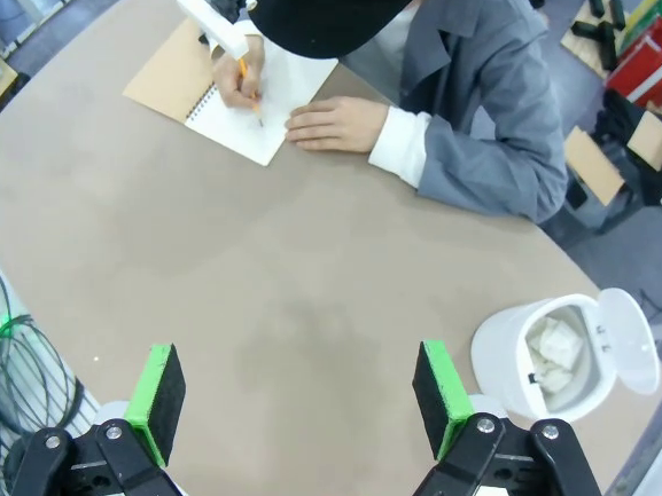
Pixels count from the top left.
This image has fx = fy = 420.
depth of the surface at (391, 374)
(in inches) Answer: It's 19.8 in away.
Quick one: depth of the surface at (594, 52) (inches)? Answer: I'd say 66.9 in.
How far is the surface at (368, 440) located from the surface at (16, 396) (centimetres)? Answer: About 65.8 cm.
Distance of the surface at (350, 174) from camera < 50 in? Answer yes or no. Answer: yes
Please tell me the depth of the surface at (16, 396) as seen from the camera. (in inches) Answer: 23.4 in from the camera.
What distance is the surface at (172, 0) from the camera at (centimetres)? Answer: The surface at (172, 0) sits about 62.5 cm away.
